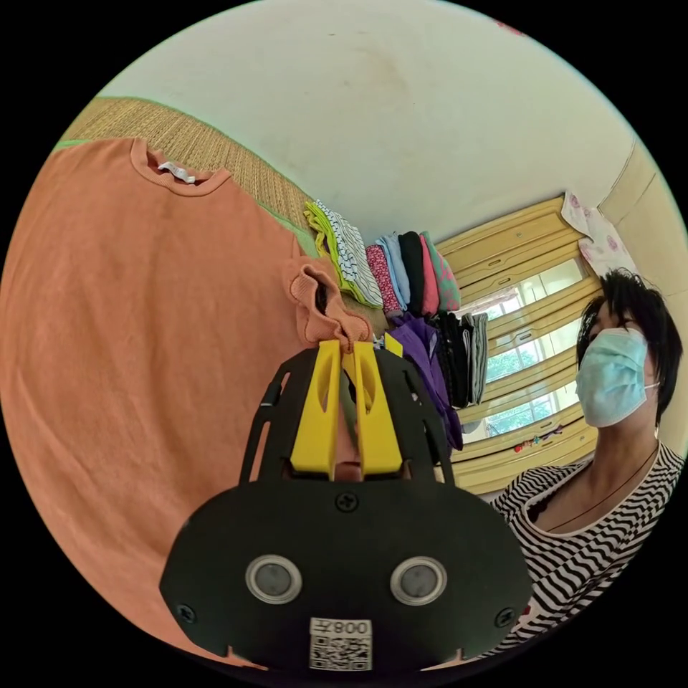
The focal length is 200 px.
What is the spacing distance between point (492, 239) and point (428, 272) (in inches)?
32.60

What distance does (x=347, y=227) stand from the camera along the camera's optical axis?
2.356 feet

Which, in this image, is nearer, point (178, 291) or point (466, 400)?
point (178, 291)

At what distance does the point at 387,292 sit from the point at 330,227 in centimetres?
45.2

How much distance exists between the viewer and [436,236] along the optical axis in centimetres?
127.6

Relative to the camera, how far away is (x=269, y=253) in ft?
1.165

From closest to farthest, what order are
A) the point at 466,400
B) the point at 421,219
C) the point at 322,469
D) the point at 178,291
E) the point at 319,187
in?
1. the point at 322,469
2. the point at 178,291
3. the point at 319,187
4. the point at 466,400
5. the point at 421,219

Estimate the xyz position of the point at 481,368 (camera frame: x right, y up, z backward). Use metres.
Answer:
(0.630, -0.086, -0.819)

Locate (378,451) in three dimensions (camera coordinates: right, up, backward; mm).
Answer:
(11, -36, -67)

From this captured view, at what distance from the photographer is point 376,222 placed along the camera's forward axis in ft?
3.251

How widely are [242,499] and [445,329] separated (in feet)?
3.283

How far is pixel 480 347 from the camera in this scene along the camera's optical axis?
0.826 metres

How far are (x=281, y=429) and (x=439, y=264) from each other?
106.5cm

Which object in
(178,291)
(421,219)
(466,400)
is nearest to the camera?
(178,291)

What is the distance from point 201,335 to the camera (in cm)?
20.9

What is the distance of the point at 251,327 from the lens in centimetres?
28.0

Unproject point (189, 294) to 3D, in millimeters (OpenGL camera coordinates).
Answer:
(-202, 72, -208)

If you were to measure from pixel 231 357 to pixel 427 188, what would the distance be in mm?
1161

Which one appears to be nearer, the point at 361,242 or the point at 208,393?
the point at 208,393

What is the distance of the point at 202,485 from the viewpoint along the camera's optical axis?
14.5 cm

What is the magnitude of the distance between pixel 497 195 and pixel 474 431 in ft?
5.633

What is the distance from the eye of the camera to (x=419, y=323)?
0.702 m

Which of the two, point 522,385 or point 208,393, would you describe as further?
point 522,385
